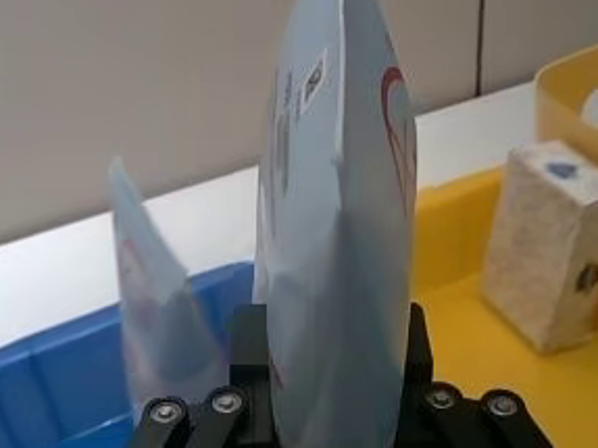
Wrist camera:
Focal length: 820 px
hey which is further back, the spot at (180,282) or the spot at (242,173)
the spot at (242,173)
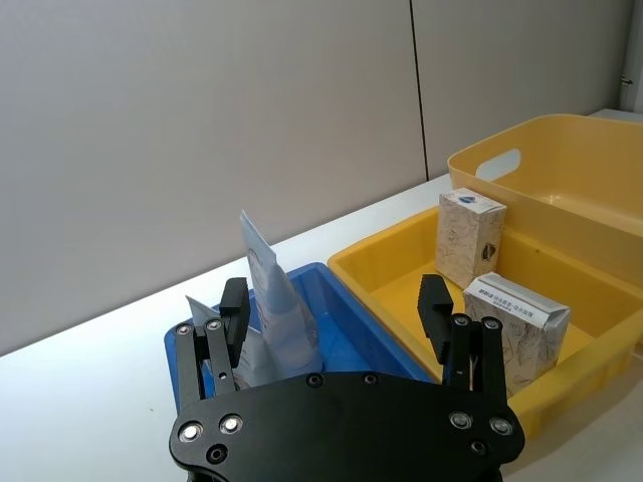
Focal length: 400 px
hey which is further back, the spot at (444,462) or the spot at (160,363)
the spot at (160,363)
